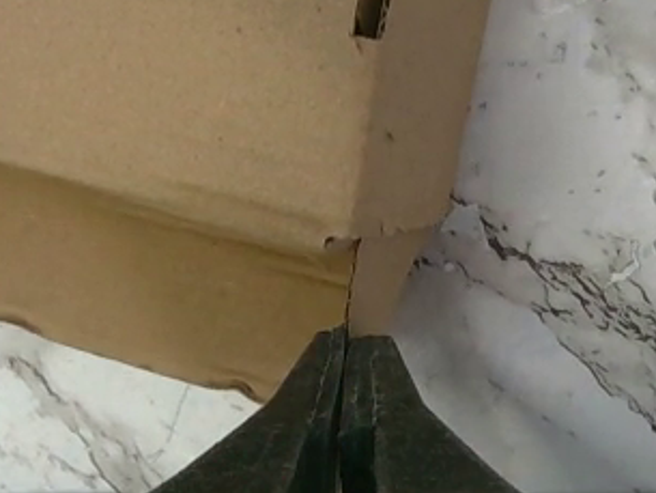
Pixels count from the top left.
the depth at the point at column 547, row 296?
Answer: 17.1 cm
